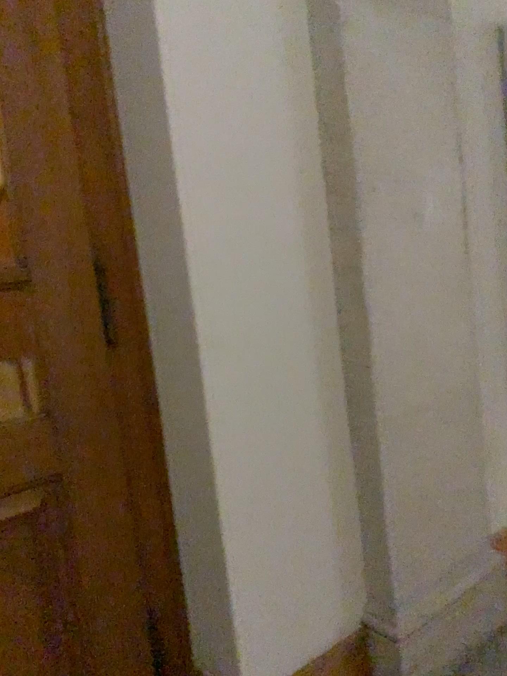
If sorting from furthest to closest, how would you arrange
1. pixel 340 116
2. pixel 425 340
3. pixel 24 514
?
pixel 425 340 → pixel 340 116 → pixel 24 514

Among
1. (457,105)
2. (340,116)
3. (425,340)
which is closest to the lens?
(340,116)

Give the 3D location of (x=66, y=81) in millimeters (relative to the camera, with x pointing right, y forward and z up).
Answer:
(-474, 1438, 633)

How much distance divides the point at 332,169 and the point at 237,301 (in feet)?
1.53

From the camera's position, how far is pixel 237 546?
4.90 ft

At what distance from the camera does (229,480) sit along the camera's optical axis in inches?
57.9

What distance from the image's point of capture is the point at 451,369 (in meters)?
1.92

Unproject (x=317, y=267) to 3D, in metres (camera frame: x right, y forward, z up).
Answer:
(0.19, 1.65, 0.19)

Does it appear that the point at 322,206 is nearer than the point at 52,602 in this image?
No

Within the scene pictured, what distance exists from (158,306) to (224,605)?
805mm

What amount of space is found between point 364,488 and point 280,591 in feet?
1.24

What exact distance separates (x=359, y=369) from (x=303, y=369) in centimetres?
16

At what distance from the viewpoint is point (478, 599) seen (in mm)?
1973

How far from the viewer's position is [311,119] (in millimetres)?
1604

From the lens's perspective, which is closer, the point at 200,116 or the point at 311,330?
the point at 200,116

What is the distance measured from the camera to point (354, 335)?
162 cm

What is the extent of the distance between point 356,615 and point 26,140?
166 centimetres

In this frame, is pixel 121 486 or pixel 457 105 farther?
pixel 457 105

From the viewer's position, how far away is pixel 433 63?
1808 millimetres

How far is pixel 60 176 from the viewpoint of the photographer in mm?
1425

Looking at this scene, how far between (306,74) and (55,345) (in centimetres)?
101

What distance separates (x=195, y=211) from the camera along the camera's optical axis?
1391mm

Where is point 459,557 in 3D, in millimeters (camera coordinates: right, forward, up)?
(710, 1937, -776)
